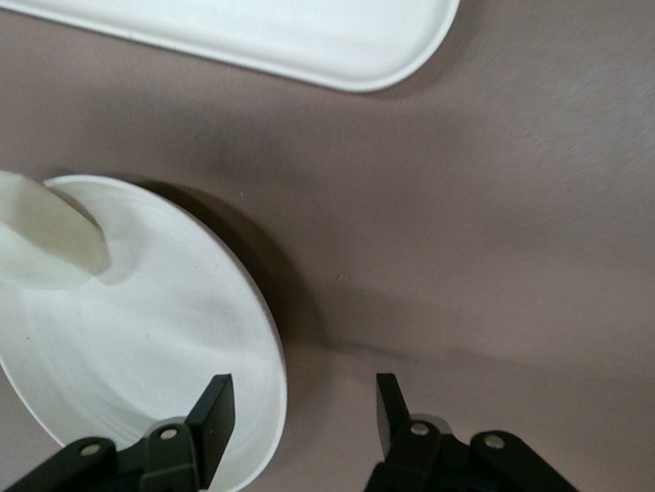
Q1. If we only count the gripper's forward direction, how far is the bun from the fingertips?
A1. Approximately 3.2 cm

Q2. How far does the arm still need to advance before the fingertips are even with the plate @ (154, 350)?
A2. Approximately 7.3 cm

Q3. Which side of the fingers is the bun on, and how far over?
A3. Left 12.4 cm

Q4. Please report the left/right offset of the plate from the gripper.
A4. Left 9.4 cm

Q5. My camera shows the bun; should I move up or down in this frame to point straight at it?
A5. Up

